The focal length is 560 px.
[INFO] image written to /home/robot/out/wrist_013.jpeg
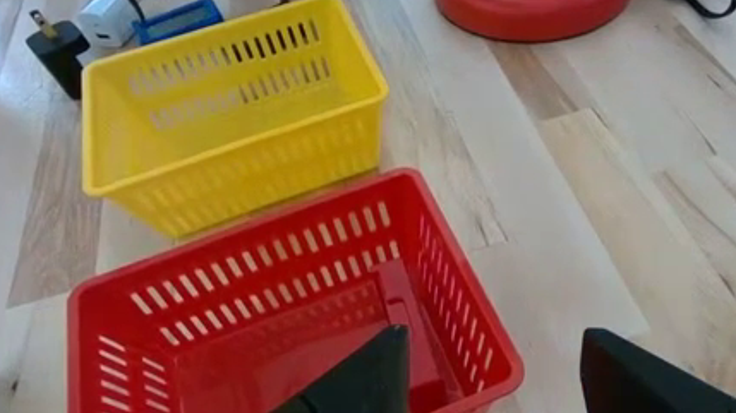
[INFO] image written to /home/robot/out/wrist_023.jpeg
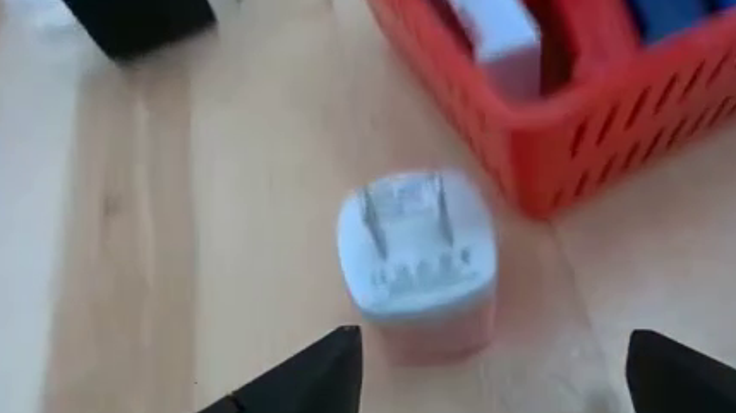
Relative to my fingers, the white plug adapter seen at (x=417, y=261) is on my left.
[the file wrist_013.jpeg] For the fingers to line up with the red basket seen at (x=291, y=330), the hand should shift 0.08 metres to the left.
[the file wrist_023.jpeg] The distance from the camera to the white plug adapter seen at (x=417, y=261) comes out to 0.10 metres.
